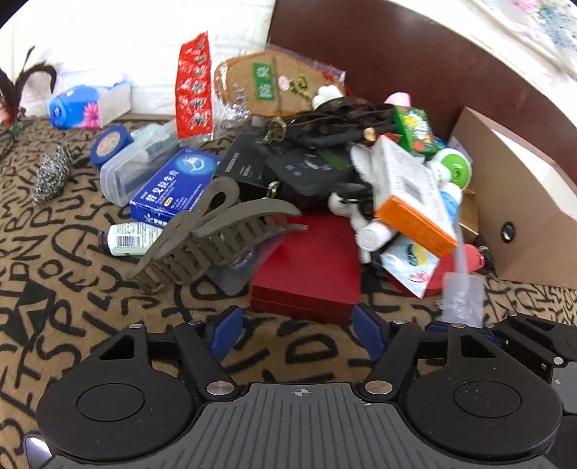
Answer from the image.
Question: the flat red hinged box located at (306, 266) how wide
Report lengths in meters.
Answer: roughly 0.065 m

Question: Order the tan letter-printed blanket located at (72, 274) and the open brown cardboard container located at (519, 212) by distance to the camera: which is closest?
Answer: Should be the tan letter-printed blanket.

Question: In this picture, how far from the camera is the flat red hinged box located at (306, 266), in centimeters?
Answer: 17.8 cm or so.

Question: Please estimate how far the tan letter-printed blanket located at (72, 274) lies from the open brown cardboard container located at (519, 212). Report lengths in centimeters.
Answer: 44.8 cm

